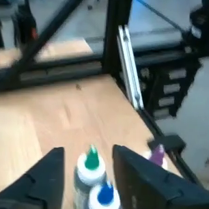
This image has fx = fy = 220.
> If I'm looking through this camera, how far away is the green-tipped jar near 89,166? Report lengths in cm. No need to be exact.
21 centimeters
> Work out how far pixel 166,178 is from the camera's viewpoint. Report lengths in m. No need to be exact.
0.07 meters
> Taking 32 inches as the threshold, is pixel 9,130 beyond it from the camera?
no
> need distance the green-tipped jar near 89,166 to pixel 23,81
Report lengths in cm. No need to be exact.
29 centimeters
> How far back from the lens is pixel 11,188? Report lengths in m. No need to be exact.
0.06 meters
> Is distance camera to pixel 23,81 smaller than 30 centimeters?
no
